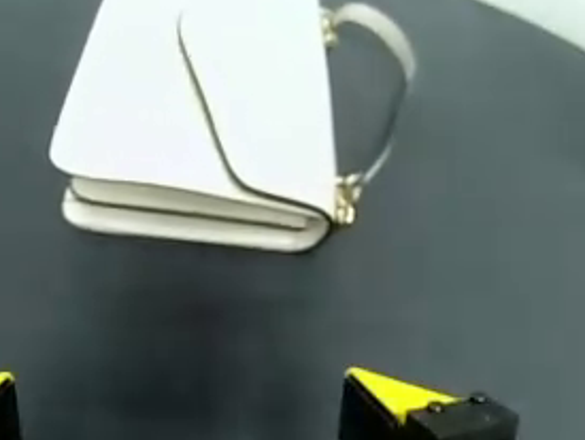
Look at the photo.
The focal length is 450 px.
Measured from the camera, pixel (28, 15) is 0.271 meters away.
Comparing pixel (477, 168) and the bag located at (156, 98), the more distant object is pixel (477, 168).
The depth of pixel (286, 415) is 0.206 meters.
Seen from the camera, of pixel (392, 79) and pixel (258, 434) the further one is pixel (392, 79).
The range offset of pixel (558, 211) beyond pixel (215, 356) is 0.125 meters.
A straight line from the bag located at (156, 98) to pixel (286, 415) would be 0.162 meters long.
